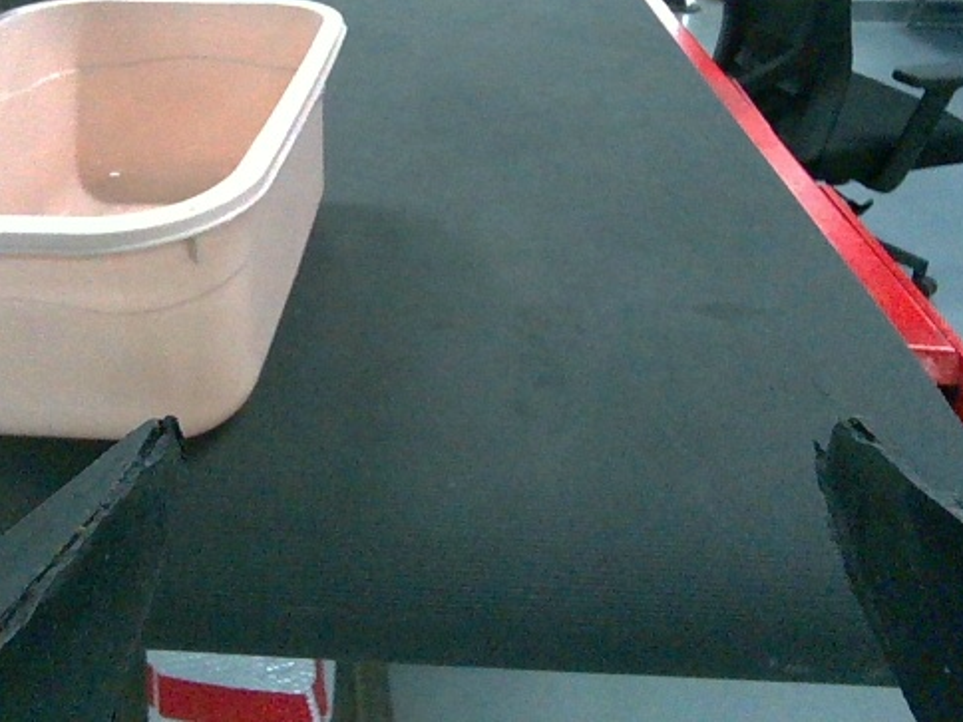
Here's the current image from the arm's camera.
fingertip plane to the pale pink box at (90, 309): 0.200 metres
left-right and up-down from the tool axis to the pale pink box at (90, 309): Left 0.151 metres and down 0.113 metres
